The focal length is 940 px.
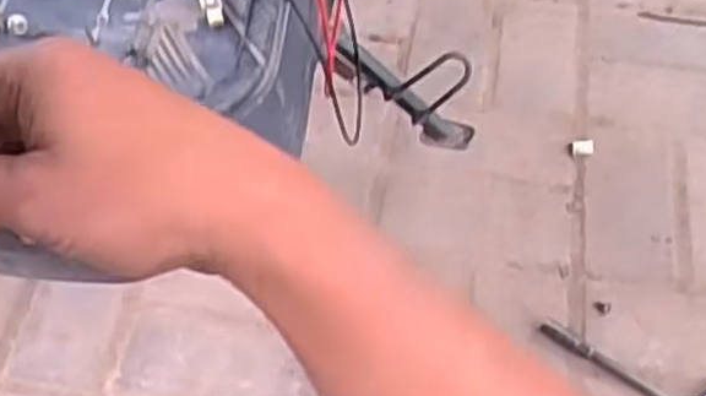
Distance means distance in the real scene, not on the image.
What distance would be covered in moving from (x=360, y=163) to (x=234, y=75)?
384 mm

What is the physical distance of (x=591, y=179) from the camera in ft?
3.095

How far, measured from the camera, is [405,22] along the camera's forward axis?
3.575 ft

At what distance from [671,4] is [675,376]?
1.627 ft

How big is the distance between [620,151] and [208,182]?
0.760 meters

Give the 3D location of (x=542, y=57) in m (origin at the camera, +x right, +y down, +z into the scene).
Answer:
(0.215, -0.160, 1.061)

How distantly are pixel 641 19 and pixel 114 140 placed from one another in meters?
0.936

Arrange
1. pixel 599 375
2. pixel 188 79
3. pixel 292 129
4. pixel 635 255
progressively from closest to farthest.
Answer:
pixel 188 79 → pixel 292 129 → pixel 599 375 → pixel 635 255

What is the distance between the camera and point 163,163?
27.1cm

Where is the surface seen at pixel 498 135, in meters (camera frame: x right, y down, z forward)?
(0.154, -0.066, 0.989)

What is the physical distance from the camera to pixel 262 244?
26.7 centimetres

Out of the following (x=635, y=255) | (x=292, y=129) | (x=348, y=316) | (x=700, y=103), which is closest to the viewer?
(x=348, y=316)

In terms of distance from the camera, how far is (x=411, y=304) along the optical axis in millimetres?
263

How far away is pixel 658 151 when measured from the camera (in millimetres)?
960

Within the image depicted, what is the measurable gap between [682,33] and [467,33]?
0.810 feet

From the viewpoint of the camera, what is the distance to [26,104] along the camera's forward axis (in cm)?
28.3

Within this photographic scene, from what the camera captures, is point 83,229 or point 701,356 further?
point 701,356

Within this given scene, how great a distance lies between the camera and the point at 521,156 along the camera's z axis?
96.6 cm

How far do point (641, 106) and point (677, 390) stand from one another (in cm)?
34.1

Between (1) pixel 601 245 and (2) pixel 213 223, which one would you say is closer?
(2) pixel 213 223

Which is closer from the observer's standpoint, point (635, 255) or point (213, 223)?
point (213, 223)

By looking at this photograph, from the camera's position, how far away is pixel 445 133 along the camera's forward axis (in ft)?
2.896

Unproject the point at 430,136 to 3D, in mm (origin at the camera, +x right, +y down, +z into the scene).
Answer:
(74, -58, 887)
